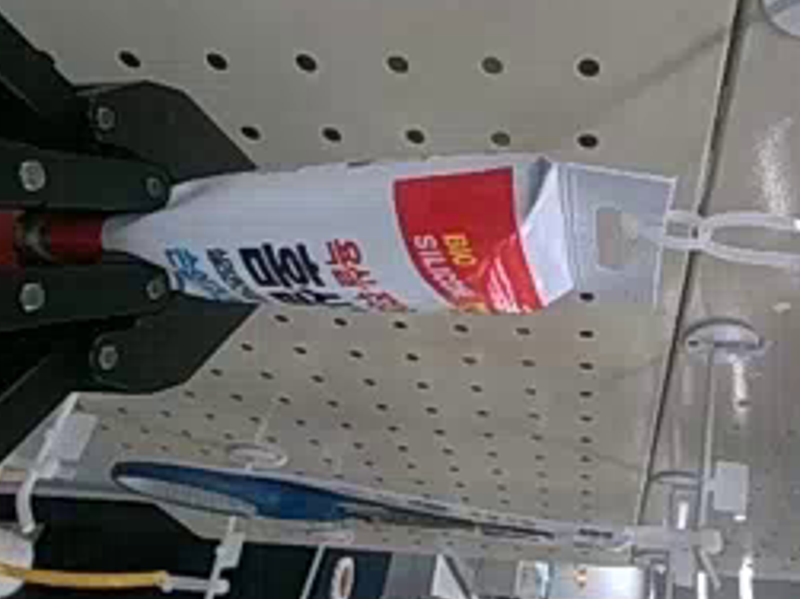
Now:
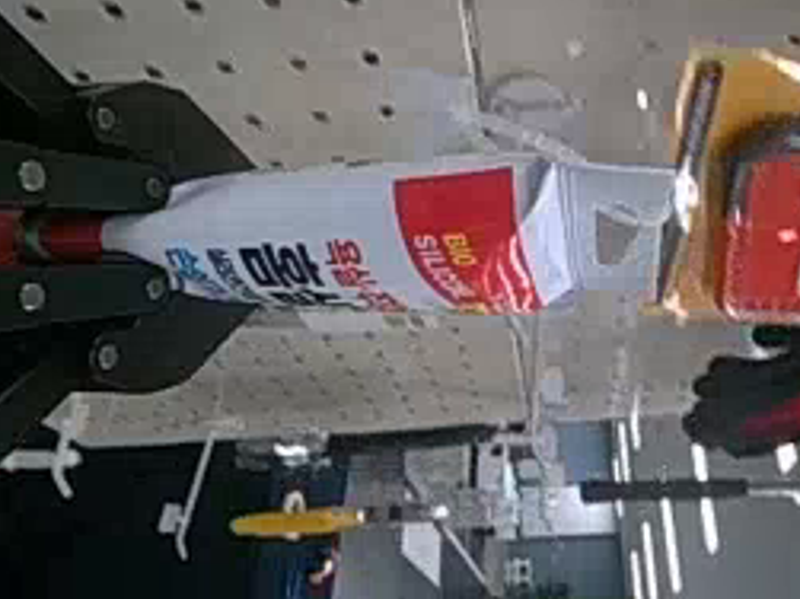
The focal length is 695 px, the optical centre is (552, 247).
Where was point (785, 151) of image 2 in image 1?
out of view
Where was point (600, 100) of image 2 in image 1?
[791, 346]
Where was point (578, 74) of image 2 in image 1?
[776, 326]
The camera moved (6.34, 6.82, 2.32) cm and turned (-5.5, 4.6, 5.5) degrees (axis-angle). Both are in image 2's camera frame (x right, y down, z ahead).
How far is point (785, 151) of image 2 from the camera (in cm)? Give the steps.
In image 1: out of view, so can't triangulate
Depth ~ 20.8 cm
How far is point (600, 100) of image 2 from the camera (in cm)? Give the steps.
In image 1: (791, 346)
Lens distortion: small
Corrected for the turn = (791, 346) rotated by (5.5, -4.6, -5.5) degrees = (734, 257)
Disparity in y = 257 - 100 = 157 px
Pixels from centre = 257 - 247 = 10 px
Depth = (focal length * move down - pixels from centre * move ahead) / disparity = (695 * 6.82 - 10 * 2.32) / 157 = (4739.9 - 23.2) / 157 = 4716.7 / 157 = 30.0 cm
